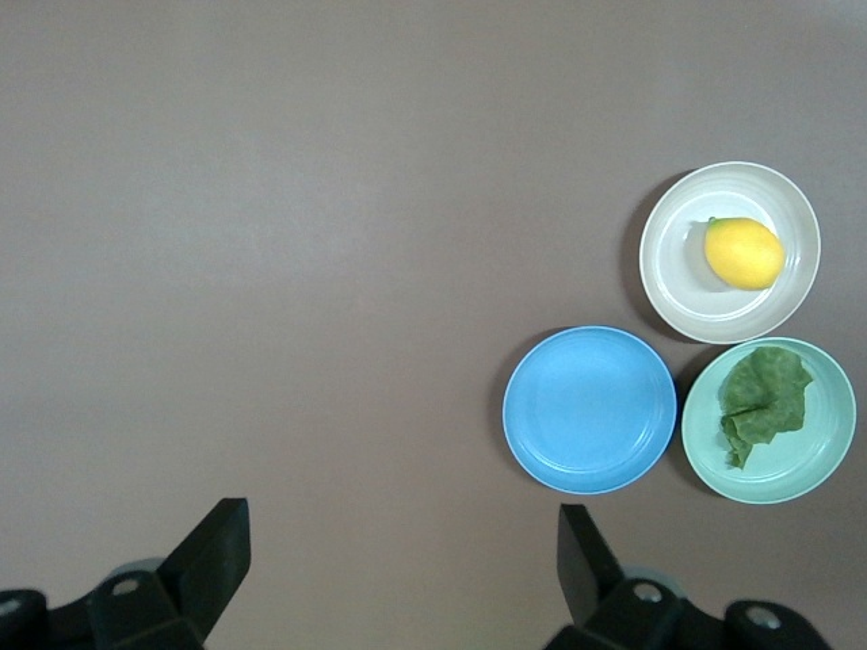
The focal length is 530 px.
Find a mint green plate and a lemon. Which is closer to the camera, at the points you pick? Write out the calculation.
Mint green plate: at (783, 467), depth: about 62.0 cm
Lemon: at (745, 253), depth: about 53.3 cm
Comparison: 53.3 < 62.0
Closer to the camera: lemon
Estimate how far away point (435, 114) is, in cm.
57.7
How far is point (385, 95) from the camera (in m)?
0.57
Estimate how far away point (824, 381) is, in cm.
59.8
